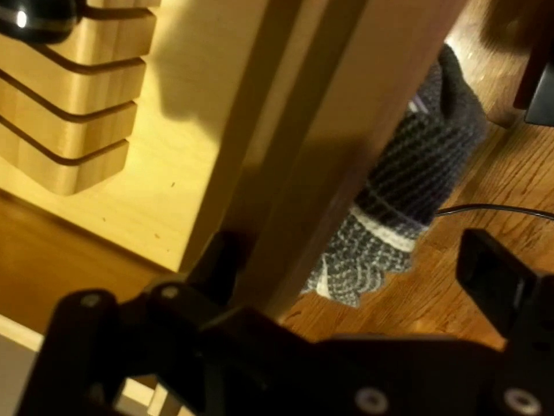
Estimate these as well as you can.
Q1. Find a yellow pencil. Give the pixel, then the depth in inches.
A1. I can't tell, because I don't see any yellow pencil.

Q2. Estimate the distance from the camera to the point at (x=389, y=95). Round it. Tell me briefly.
A2. Looks like 4 inches.

